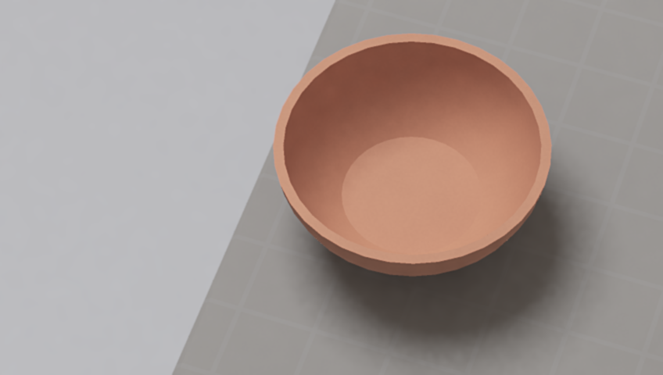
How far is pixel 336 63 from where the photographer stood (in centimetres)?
83.0

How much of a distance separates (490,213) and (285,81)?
1153 mm

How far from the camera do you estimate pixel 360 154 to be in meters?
0.842

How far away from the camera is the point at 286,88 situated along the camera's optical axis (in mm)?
1970

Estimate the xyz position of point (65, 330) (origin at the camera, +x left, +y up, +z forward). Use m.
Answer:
(0.182, -0.098, 1.862)

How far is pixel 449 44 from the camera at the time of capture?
0.832 metres

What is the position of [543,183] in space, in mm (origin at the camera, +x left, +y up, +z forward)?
(-63, 1, 803)

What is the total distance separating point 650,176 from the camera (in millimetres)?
841

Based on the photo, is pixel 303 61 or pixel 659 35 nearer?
pixel 659 35

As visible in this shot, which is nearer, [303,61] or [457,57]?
[457,57]

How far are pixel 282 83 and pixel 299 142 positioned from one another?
3.765 feet

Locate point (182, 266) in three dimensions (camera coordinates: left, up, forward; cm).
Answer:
(10.3, -5.5, 188.9)

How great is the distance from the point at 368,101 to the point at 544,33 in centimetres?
6.8

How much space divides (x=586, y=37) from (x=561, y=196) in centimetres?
6.1

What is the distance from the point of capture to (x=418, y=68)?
840mm

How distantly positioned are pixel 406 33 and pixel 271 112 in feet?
3.696

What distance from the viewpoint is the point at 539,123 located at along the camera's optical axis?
0.815m

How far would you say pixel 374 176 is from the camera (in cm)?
83.8

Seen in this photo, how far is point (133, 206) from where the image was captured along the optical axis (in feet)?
6.288

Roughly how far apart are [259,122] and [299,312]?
1142 millimetres
